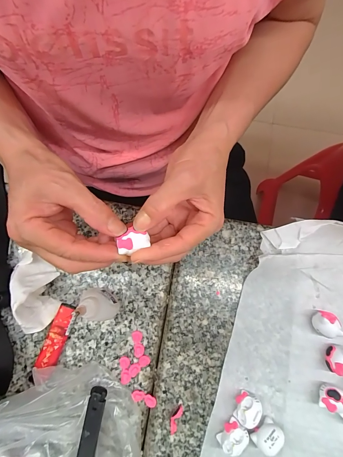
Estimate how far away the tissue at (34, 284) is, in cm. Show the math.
Opposite edges: (24, 249), (28, 334)
Physical size ≈ 8.4 cm
Apparent size = √((28 − 24)² + (334 − 249)²) = 85 px
Focal length ≈ 260 px
Distance from the camera = focal length × physical size ÷ apparent size = 260 × 8.4 ÷ 85 = 25.7 cm
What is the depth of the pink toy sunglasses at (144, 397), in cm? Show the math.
Opposite edges: (131, 393), (156, 404)
Physical size ≈ 2.6 cm
Apparent size = √((156 − 131)² + (404 − 393)²) = 27 px
Distance from the camera = focal length × physical size ÷ apparent size = 260 × 2.6 ÷ 27 = 25.0 cm
